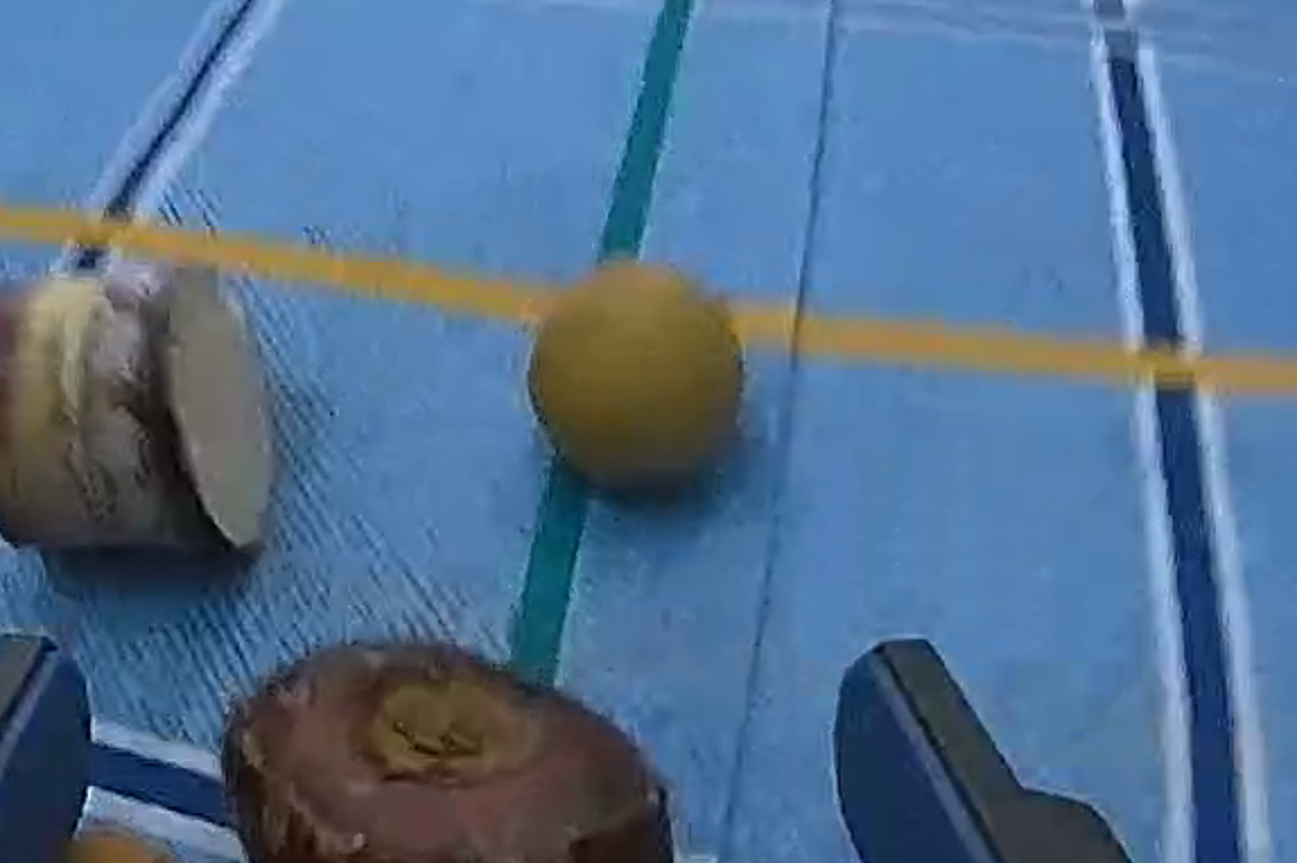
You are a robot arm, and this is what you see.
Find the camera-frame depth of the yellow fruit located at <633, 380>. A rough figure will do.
Approximately 6 inches
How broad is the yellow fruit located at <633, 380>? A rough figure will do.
Approximately 1 inch
